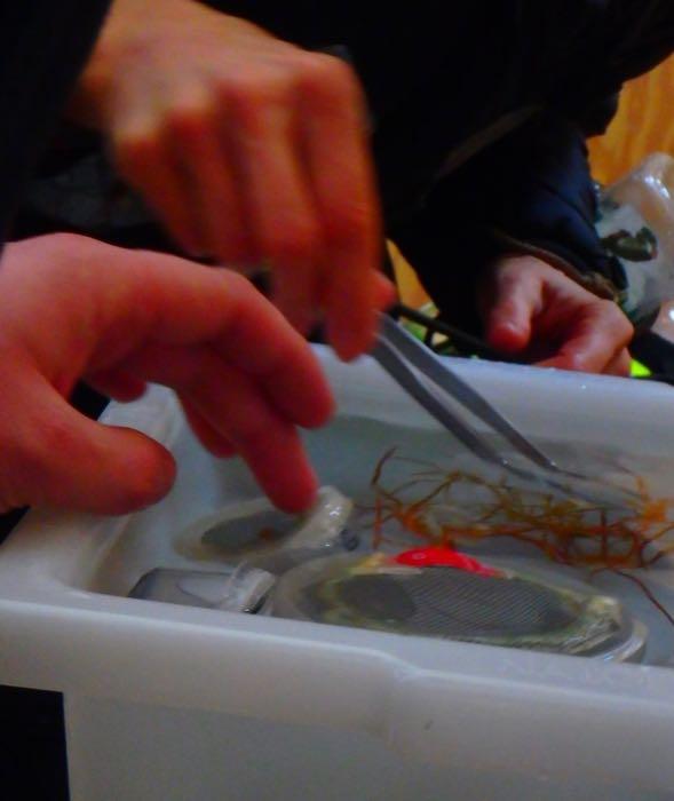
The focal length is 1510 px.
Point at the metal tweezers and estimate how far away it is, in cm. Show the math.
Position in the image: (438, 404)
Endpoints: (377, 342), (631, 507)
Size in the image = √((631 - 377)² + (507 - 342)²) = 303 px
True size ≈ 10.5 cm
Distance = focal length · true size / size in the image = 1510 · 10.5 / 303 = 52.3 cm
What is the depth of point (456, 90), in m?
0.682
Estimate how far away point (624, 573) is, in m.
0.487
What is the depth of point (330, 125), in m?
0.404
